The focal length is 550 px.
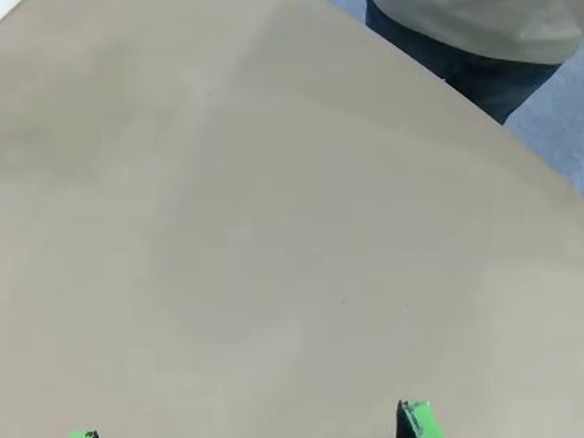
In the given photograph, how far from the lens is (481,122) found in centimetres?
56.7

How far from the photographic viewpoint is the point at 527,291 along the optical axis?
1.684 ft

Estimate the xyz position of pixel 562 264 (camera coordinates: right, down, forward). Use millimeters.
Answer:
(280, 45, 522)

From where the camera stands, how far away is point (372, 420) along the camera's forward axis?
47.5 centimetres

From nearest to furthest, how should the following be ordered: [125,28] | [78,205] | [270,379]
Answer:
[270,379] < [78,205] < [125,28]

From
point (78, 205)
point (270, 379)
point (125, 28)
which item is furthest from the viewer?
point (125, 28)

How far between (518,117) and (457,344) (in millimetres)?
1279

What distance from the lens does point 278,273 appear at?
514mm

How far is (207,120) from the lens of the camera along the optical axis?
0.561 meters

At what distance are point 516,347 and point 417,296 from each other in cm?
11.3

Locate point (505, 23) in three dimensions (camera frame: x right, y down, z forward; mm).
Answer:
(277, -251, 642)

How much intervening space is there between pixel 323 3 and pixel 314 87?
117mm

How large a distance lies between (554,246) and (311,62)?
1.059 feet

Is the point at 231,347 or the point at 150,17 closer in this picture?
the point at 231,347

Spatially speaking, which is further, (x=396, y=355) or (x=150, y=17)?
(x=150, y=17)

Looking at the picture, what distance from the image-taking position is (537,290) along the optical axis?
51.4 centimetres

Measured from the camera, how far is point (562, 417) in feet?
1.560

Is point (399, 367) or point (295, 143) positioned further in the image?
point (295, 143)

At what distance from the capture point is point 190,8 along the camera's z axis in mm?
606

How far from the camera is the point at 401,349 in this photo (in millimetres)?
495

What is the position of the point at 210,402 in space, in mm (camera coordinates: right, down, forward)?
(-73, 166, 477)

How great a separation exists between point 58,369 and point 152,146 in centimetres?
24.4

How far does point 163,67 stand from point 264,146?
0.491 ft
